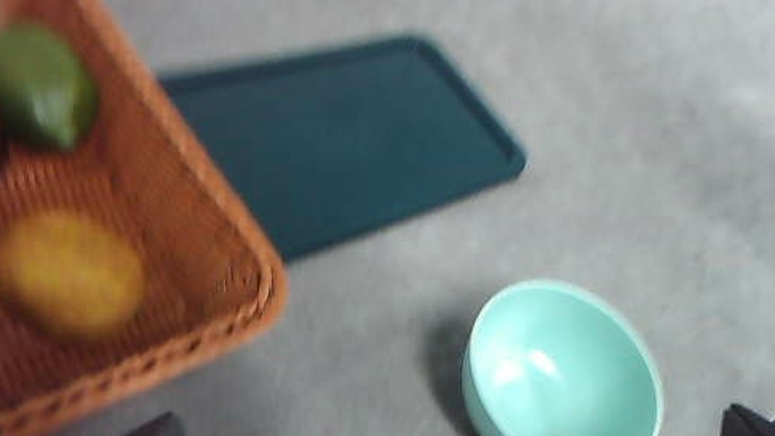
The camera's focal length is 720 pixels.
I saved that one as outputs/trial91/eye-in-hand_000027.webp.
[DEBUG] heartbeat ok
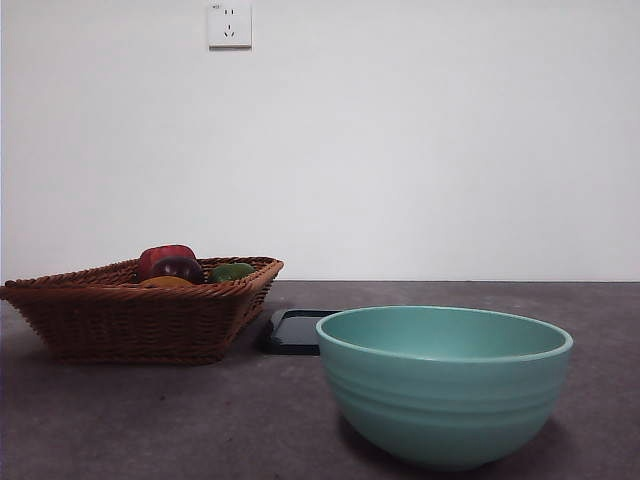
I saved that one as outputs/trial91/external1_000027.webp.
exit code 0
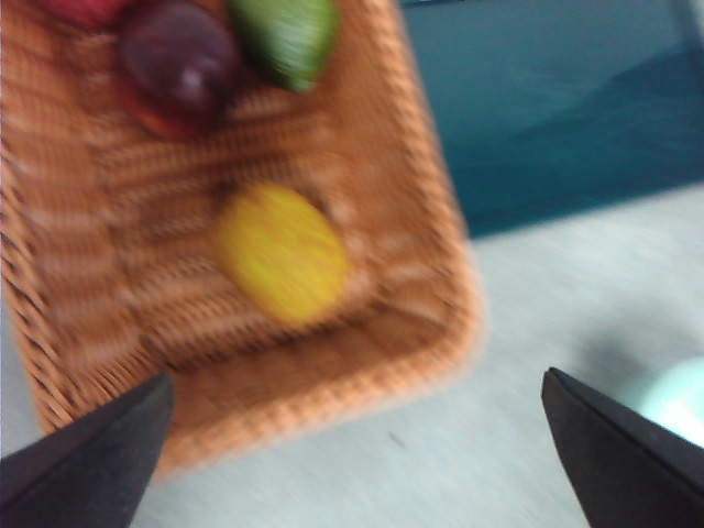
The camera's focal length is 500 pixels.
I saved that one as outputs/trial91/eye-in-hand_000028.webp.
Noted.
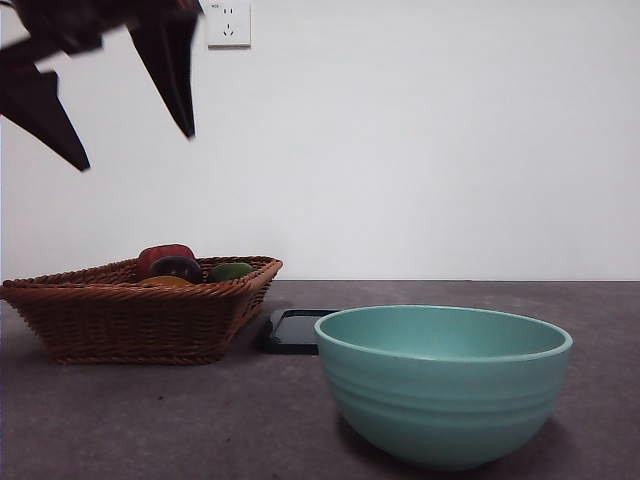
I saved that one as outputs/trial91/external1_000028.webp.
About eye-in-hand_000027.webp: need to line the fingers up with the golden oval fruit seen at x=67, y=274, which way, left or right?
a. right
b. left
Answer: b
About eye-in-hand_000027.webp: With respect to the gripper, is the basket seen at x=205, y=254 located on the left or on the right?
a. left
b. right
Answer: a
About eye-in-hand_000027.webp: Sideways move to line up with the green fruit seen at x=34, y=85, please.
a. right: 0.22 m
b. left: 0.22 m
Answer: b
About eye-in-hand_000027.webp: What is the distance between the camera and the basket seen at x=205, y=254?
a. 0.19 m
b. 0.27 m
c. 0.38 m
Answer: c
